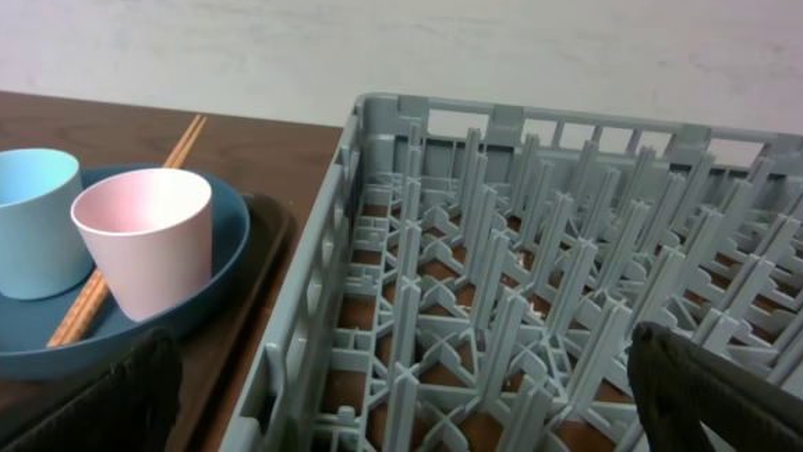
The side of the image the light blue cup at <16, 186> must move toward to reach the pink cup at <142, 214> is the right.
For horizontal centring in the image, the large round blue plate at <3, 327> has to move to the right.
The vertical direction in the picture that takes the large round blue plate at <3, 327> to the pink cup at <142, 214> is up.
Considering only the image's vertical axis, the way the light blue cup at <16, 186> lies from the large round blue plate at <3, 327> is up.
